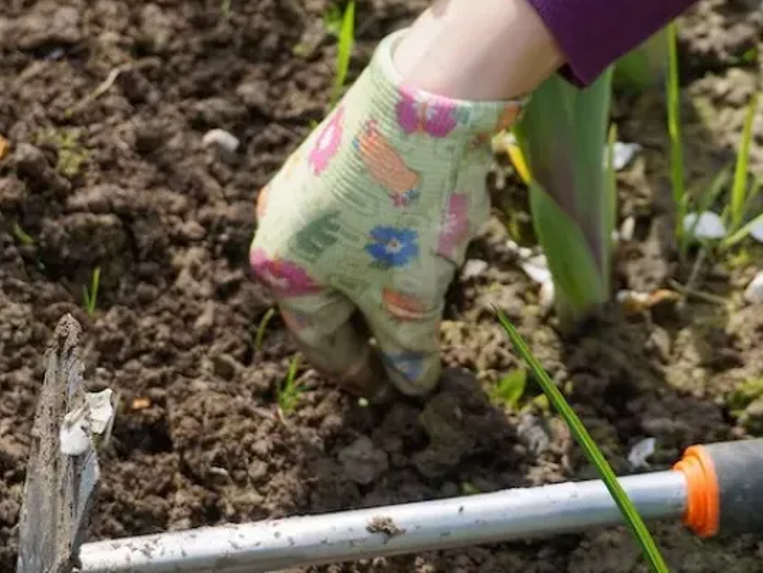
I need to know which of the gardening glove at [377, 228] and the surface at [58, 7] is farther from the camera.
surface at [58, 7]
Distance from the orange plastic ring at [700, 491] to the gardening glove at [377, 228] (meters)? Number only.
0.150
Please tell me the depth of the green grass blade at [675, 127] as seen from the camera. Give it in meters. Number only.
0.898
Under 1 meter from the camera, the surface at [312, 235]? Return a boolean.
True
How far back from the lens is the surface at [297, 195] (meters)? Number only.
0.830
